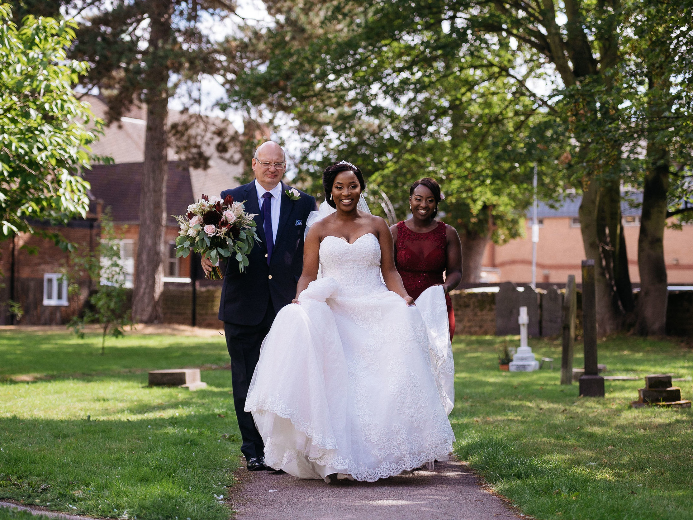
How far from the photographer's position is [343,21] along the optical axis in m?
23.5

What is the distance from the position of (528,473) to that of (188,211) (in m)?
3.43

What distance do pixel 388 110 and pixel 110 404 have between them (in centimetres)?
1243

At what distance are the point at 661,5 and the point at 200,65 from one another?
15961 millimetres

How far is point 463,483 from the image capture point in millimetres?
5845

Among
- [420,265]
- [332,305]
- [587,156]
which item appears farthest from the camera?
[587,156]

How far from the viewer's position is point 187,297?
2926 cm

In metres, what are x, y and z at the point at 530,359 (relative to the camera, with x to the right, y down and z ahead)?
(3.78, 2.04, 15.56)

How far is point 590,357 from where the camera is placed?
1081cm

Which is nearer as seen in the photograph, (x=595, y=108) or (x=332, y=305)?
(x=332, y=305)

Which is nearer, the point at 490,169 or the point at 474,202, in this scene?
the point at 490,169

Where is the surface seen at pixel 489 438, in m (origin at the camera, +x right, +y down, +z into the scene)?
(1.37, 1.71, 7.28)

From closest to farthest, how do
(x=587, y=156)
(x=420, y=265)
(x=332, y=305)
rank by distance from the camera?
(x=332, y=305)
(x=420, y=265)
(x=587, y=156)

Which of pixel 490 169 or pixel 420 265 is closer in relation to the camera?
pixel 420 265

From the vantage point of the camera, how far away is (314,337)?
573 cm

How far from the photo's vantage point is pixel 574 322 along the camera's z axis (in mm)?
12200

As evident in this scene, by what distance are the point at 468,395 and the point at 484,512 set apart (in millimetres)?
6547

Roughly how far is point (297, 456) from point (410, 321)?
1.36 m

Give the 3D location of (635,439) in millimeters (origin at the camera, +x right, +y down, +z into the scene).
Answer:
(2786, 1733, 7297)

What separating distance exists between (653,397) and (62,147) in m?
8.79

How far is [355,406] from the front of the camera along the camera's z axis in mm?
5696

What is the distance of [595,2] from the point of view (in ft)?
66.8

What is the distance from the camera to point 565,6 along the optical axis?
64.7 feet
